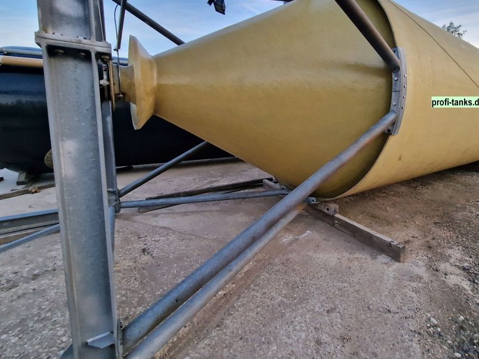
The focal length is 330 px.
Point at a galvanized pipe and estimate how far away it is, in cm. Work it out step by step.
Location: (242, 240)
Endpoints: (123, 342), (395, 113)
Size in pixels = sqrt((395 - 123)^2 + (342 - 113)^2) = 356 px
True size: about 225.2 cm
Depth = focal length * true size / size in pixels = 330 * 225.2 / 356 = 208.8 cm
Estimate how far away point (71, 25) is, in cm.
167.4
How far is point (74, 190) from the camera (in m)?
1.701
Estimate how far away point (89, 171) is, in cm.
173.3
